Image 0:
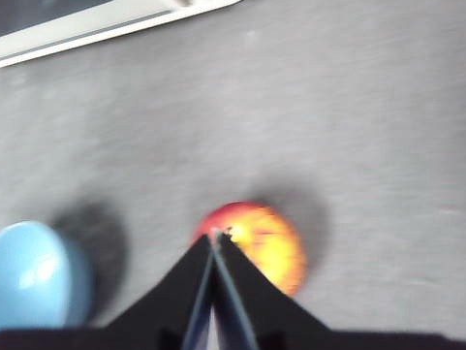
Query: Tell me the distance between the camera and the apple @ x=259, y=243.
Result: 0.280m
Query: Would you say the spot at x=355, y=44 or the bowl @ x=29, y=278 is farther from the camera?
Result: The bowl @ x=29, y=278
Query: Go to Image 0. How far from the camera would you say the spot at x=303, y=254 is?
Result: 0.330m
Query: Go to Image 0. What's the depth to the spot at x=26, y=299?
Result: 0.425m
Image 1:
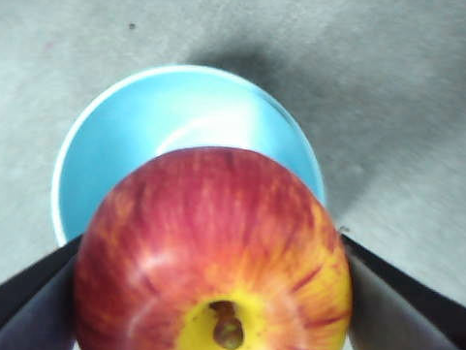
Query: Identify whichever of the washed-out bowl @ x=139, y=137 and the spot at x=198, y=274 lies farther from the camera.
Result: The washed-out bowl @ x=139, y=137
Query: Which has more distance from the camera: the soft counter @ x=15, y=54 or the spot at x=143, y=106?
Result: The soft counter @ x=15, y=54
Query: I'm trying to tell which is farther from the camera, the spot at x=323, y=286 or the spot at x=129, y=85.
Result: The spot at x=129, y=85
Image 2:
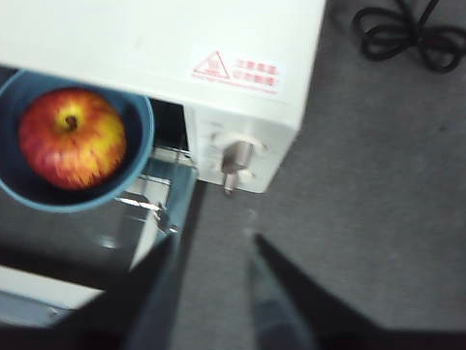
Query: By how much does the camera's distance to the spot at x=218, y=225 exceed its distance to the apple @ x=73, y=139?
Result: 0.149m
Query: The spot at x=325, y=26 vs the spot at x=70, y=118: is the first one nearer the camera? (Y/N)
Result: N
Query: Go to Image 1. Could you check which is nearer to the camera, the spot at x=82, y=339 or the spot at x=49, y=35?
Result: The spot at x=82, y=339
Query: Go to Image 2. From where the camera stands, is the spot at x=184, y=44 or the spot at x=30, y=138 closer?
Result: The spot at x=184, y=44
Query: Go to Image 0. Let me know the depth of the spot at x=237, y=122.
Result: 0.379m
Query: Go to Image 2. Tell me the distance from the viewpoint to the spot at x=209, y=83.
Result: 0.204m
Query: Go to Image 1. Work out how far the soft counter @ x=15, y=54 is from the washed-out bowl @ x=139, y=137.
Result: 0.092m
